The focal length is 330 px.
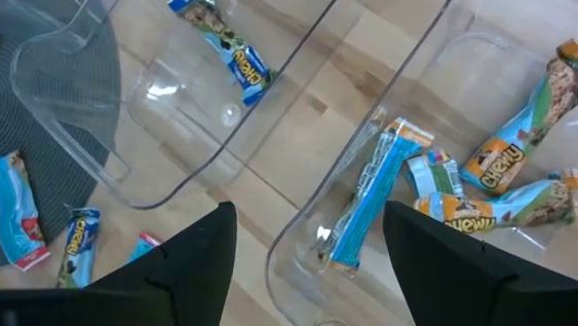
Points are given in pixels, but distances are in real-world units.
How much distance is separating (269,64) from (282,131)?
63 millimetres

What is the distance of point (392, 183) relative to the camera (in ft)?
0.82

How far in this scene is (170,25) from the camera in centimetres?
33.3

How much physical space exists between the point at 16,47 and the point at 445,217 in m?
0.47

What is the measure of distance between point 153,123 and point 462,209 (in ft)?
0.92

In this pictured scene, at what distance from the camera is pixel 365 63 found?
28.5cm

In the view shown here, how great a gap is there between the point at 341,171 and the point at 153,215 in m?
0.19

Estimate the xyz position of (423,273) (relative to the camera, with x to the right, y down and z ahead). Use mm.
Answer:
(34, 28, 84)

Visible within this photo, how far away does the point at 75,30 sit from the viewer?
0.36 metres

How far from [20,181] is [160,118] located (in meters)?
0.17

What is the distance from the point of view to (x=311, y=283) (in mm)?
284

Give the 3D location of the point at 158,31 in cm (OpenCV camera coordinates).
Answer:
(-13.1, -13.2, 33.6)

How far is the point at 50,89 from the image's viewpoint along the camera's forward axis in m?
0.36

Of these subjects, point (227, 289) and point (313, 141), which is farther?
point (313, 141)

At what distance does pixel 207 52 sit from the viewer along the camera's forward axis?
0.32 metres

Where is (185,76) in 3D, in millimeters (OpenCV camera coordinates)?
(-101, -84, 325)

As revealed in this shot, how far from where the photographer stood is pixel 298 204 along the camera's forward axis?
291 millimetres

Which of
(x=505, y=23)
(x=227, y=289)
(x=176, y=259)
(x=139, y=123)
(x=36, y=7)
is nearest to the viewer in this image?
(x=176, y=259)

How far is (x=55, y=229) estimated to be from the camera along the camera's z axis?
0.35 meters

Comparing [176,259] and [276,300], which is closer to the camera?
[176,259]

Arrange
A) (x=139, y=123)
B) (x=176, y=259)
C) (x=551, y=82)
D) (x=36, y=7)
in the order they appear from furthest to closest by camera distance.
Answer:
(x=36, y=7) → (x=139, y=123) → (x=551, y=82) → (x=176, y=259)

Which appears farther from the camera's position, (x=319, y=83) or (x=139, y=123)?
(x=139, y=123)

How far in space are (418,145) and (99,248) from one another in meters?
0.32
